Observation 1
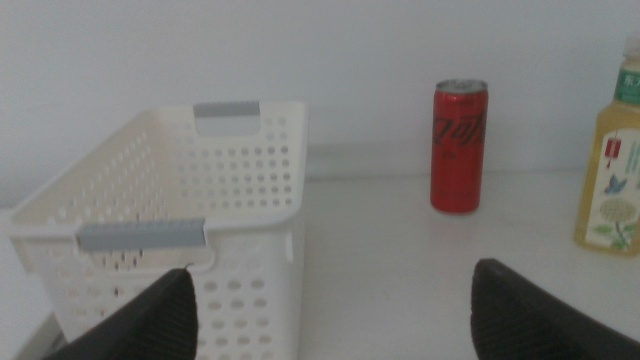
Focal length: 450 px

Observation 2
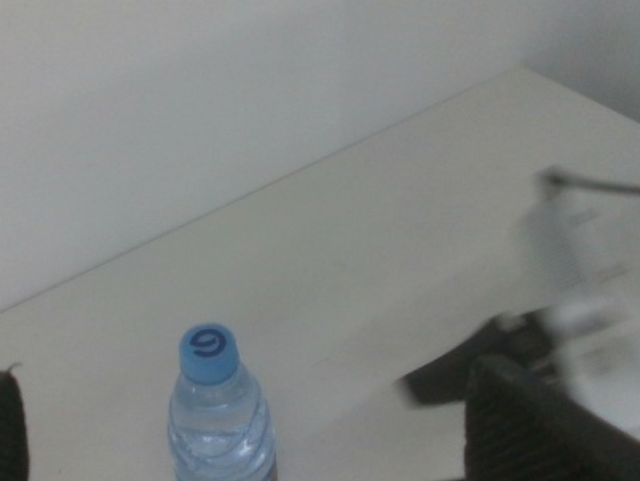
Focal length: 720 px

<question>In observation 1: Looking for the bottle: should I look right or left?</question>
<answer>right</answer>
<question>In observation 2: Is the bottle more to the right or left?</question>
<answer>left</answer>
